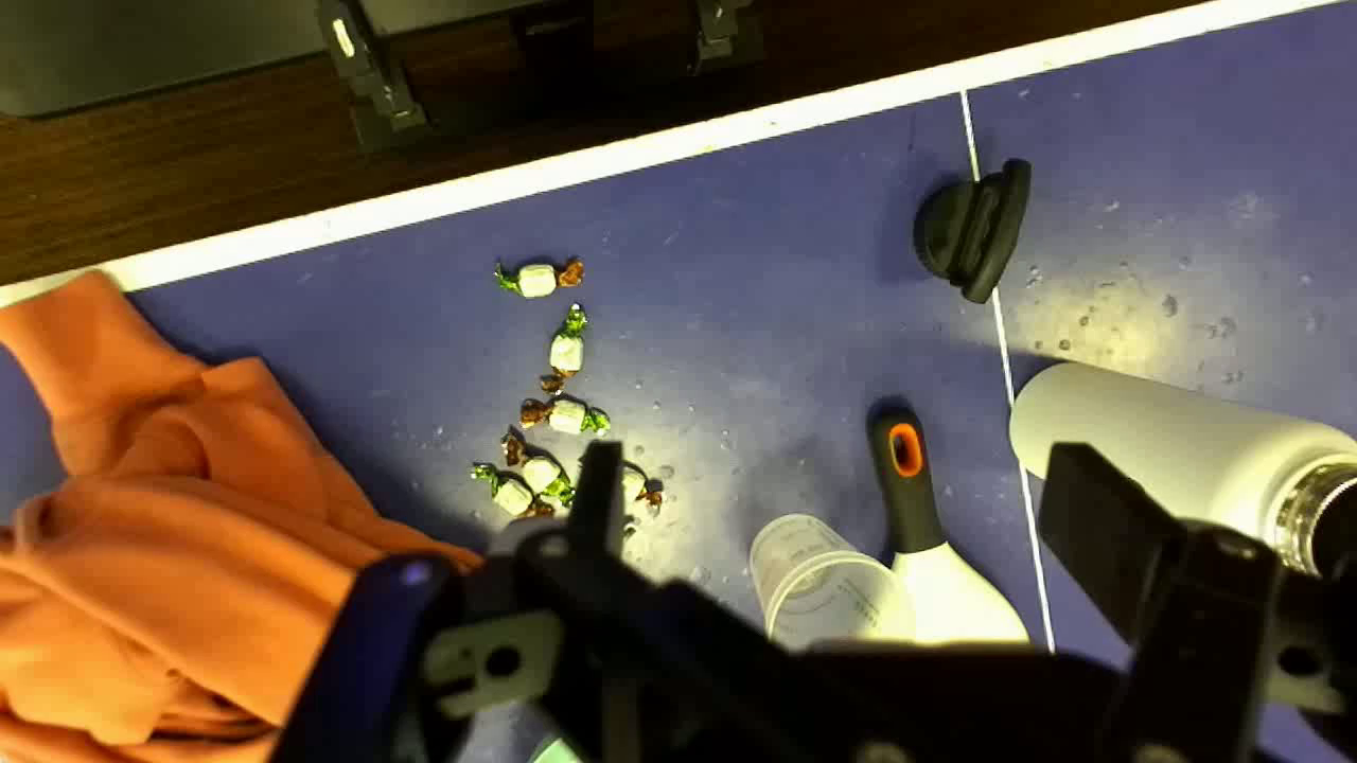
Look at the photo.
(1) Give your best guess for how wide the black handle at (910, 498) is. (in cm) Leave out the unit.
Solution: 3.7
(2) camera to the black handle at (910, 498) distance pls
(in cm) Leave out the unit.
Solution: 56.0
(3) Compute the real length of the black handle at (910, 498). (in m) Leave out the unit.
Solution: 0.111
